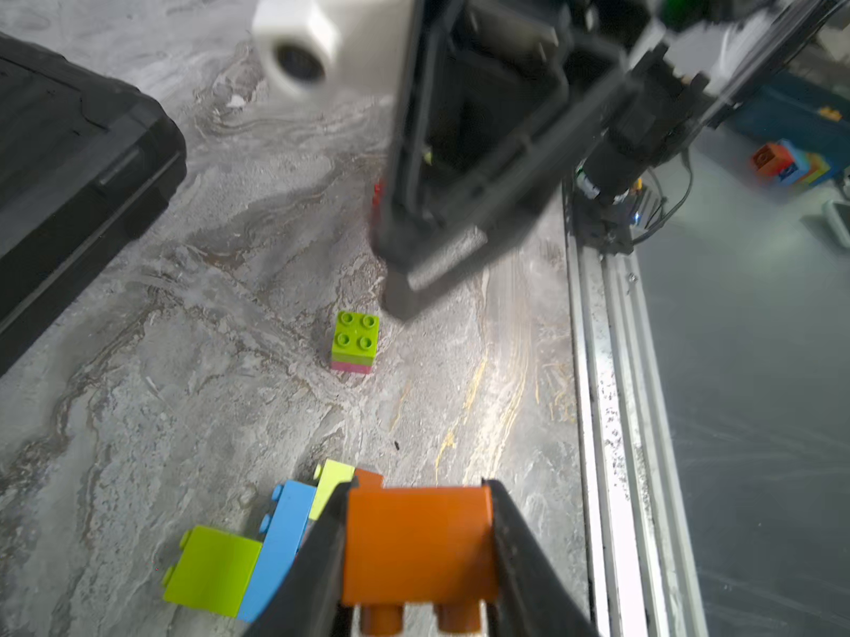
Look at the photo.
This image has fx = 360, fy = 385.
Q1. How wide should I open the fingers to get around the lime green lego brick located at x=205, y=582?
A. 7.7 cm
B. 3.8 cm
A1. B.

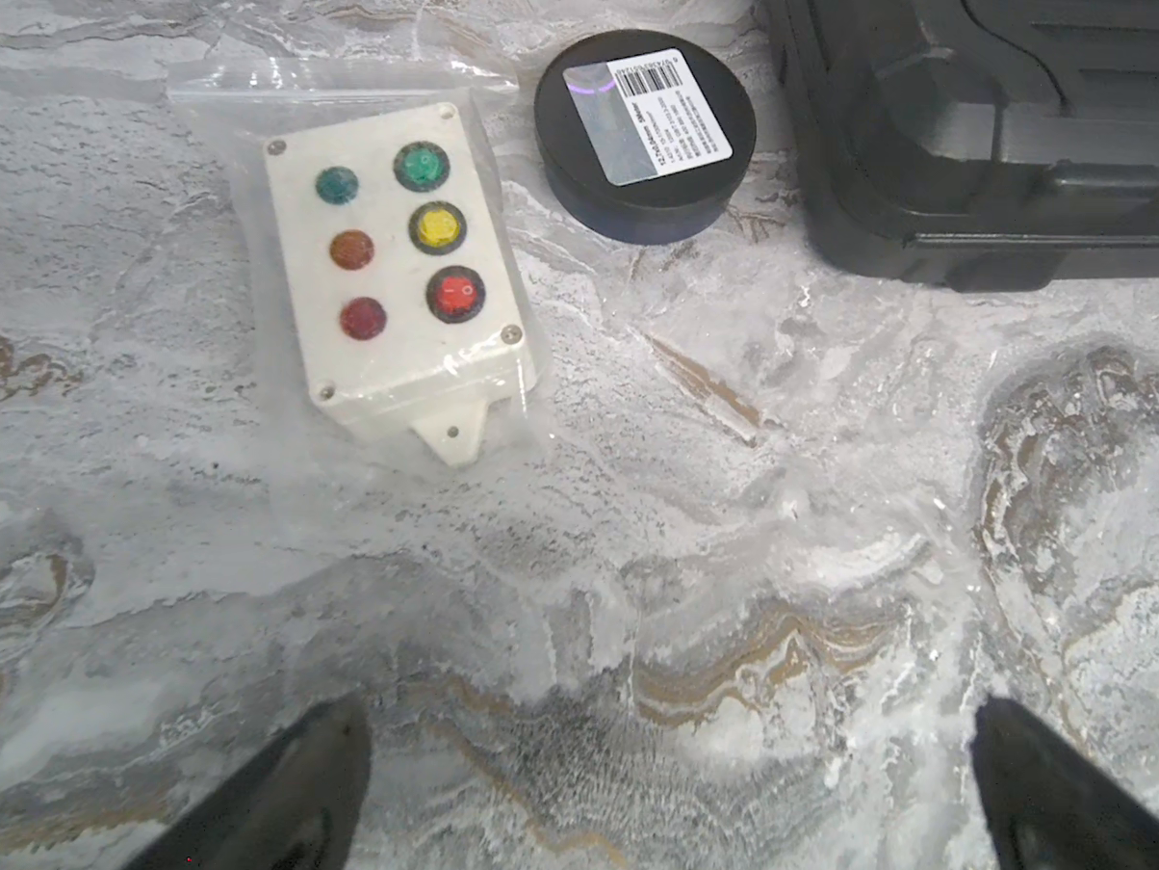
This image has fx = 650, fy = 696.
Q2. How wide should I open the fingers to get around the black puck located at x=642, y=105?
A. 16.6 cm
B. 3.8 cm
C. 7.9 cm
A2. C.

